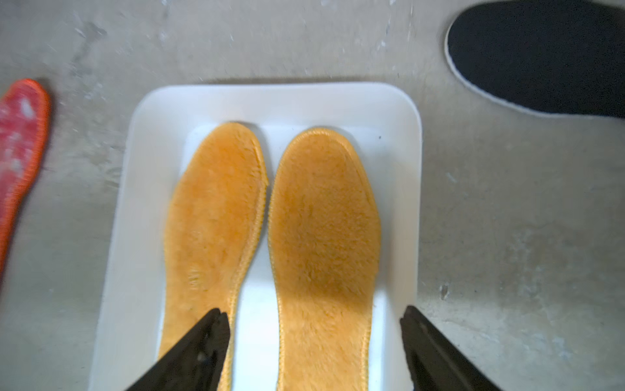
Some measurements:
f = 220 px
If this image were rotated 180 degrees, which side of the gripper would the black insole near [539, 52] be on, left or right?
left
A sideways reach starts at the black insole near [539, 52] and ends at the fleecy yellow insole near [324, 219]. Which image direction is that, right or left?
left
Turn the image upside down: which of the fleecy yellow insole near [324, 219] or the black insole near [539, 52] would now appear higher?
the fleecy yellow insole
